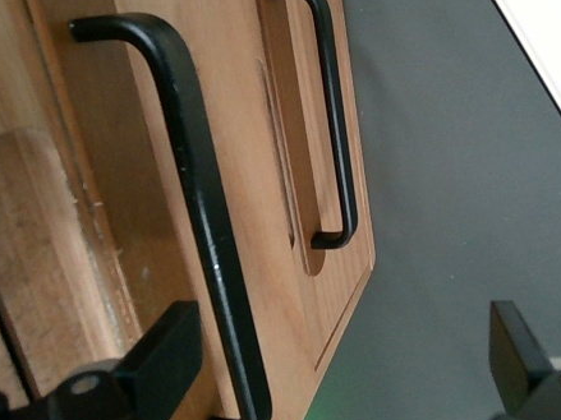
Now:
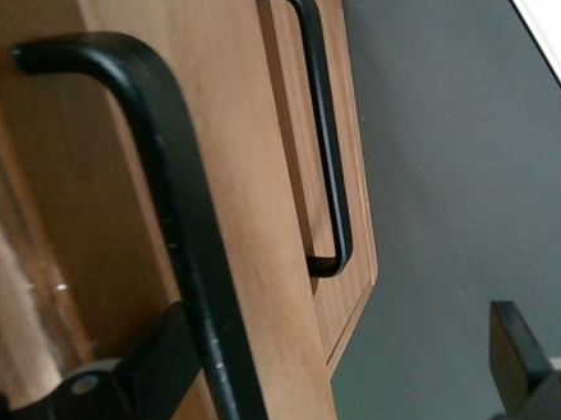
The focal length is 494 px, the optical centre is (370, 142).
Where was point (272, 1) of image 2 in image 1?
[288, 0]
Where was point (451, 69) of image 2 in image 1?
[442, 66]
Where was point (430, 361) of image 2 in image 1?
[424, 345]
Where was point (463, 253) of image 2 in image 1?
[454, 238]
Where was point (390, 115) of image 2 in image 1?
[387, 110]
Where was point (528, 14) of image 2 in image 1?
[510, 16]
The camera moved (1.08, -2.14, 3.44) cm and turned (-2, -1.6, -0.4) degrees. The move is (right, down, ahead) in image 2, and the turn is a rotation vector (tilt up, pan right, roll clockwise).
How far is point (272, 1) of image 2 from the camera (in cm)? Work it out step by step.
In image 1: (288, 0)
Lens distortion: small
With the camera's turn undone = (288, 0) rotated by (2, 1.6, 0.4) degrees = (302, -19)
Parallax in x = 302 - 272 = 30 px
Pixels from centre = 302 - 370 = -68 px
Depth = (focal length · move right - pixels from centre · move ahead) / parallax = (494 · 1.08 - (-68) · 3.44) / 30 = (533.52 - (-233.92)) / 30 = 767.44 / 30 = 25.6 cm
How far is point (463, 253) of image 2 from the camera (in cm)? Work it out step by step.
In image 1: (454, 238)
Lens distortion: small
With the camera's turn undone = (454, 238) rotated by (2, 1.6, 0.4) degrees = (467, 221)
Parallax in y = 221 - 253 = -32 px
Pixels from centre = 221 - 142 = 79 px
Depth = (focal length · move down - pixels from centre · move ahead) / parallax = (494 · (-2.14) - 79 · 3.44) / (-32) = (-1057.16 - 271.76) / (-32) = -1328.92 / (-32) = 41.5 cm
